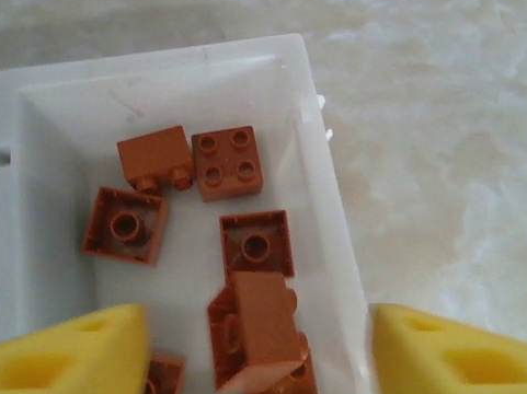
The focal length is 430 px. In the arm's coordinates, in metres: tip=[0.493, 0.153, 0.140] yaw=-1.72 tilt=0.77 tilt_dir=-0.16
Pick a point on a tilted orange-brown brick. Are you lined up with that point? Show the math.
Tilted orange-brown brick: pixel (261, 328)
Going straight down, the gripper lands at: (256, 322)
Offset right in the image ≈ 0.001 m
Offset up in the image ≈ -0.002 m
Image right, in the arm's axes = (cos(yaw), sin(yaw)) = (cos(-1.72), sin(-1.72)) = (-0.149, -0.989)
Image up, in the arm's axes = (-sin(yaw), cos(yaw)) = (0.989, -0.149)
Move = offset right × image right + offset up × image up = 0.001 × (-0.149, -0.989) + (-0.002) × (0.989, -0.149) = (-0.002, -0.001) m
Target = tip + move = (0.493, 0.153) + (-0.002, -0.001) = (0.491, 0.152) m
Length of the move = √((-0.002)² + (-0.001)²) = 0.002 m
Lined up (within 0.02 m)? 0.002 < 0.02, so yes
